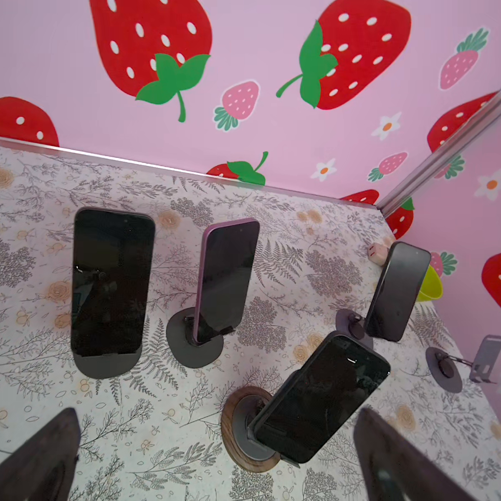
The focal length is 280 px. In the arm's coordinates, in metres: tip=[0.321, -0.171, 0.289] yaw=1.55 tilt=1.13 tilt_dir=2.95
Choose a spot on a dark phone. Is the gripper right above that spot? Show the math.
Dark phone: at (228, 239)
Spot straight below the gripper: (129, 466)
Offset right in the picture ≈ 0.050 m
Offset up in the picture ≈ 0.175 m
Picture right, in the arm's axes = (cos(yaw), sin(yaw)) = (cos(1.55), sin(1.55)) = (0.021, 1.000)
Picture up, in the arm's axes = (-sin(yaw), cos(yaw)) = (-1.000, 0.021)
Move = offset right × picture right + offset up × picture up = 0.050 × (0.021, 1.000) + 0.175 × (-1.000, 0.021) = (-0.174, 0.054) m
Goal = tip + move = (0.321, -0.171) + (-0.174, 0.054) = (0.147, -0.117) m
Distance to move = √((-0.174)² + 0.054²) = 0.182 m
Lined up (within 0.02 m)? 0.182 ≥ 0.02, so no
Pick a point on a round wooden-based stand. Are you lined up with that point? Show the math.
Round wooden-based stand: at (256, 458)
Spot straight below the gripper: (129, 466)
Offset right in the picture ≈ 0.150 m
Offset up in the picture ≈ 0.008 m
Picture right, in the arm's axes = (cos(yaw), sin(yaw)) = (cos(1.55), sin(1.55)) = (0.021, 1.000)
Picture up, in the arm's axes = (-sin(yaw), cos(yaw)) = (-1.000, 0.021)
Move = offset right × picture right + offset up × picture up = 0.150 × (0.021, 1.000) + 0.008 × (-1.000, 0.021) = (-0.005, 0.150) m
Goal = tip + move = (0.321, -0.171) + (-0.005, 0.150) = (0.316, -0.021) m
Distance to move = √((-0.005)² + 0.150²) = 0.150 m
Lined up (within 0.02 m)? 0.150 ≥ 0.02, so no
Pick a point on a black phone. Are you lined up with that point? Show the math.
Black phone: at (115, 237)
Spot straight below the gripper: (129, 466)
Offset right in the picture ≈ -0.058 m
Offset up in the picture ≈ 0.160 m
Picture right, in the arm's axes = (cos(yaw), sin(yaw)) = (cos(1.55), sin(1.55)) = (0.021, 1.000)
Picture up, in the arm's axes = (-sin(yaw), cos(yaw)) = (-1.000, 0.021)
Move = offset right × picture right + offset up × picture up = -0.058 × (0.021, 1.000) + 0.160 × (-1.000, 0.021) = (-0.161, -0.055) m
Goal = tip + move = (0.321, -0.171) + (-0.161, -0.055) = (0.160, -0.226) m
Distance to move = √((-0.161)² + (-0.055)²) = 0.170 m
Lined up (within 0.02 m)? 0.170 ≥ 0.02, so no
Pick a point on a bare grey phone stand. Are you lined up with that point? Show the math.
Bare grey phone stand: at (193, 355)
Spot straight below the gripper: (129, 466)
Offset right in the picture ≈ 0.065 m
Offset up in the picture ≈ 0.120 m
Picture right, in the arm's axes = (cos(yaw), sin(yaw)) = (cos(1.55), sin(1.55)) = (0.021, 1.000)
Picture up, in the arm's axes = (-sin(yaw), cos(yaw)) = (-1.000, 0.021)
Move = offset right × picture right + offset up × picture up = 0.065 × (0.021, 1.000) + 0.120 × (-1.000, 0.021) = (-0.119, 0.068) m
Goal = tip + move = (0.321, -0.171) + (-0.119, 0.068) = (0.202, -0.103) m
Distance to move = √((-0.119)² + 0.068²) = 0.137 m
Lined up (within 0.02 m)? 0.137 ≥ 0.02, so no
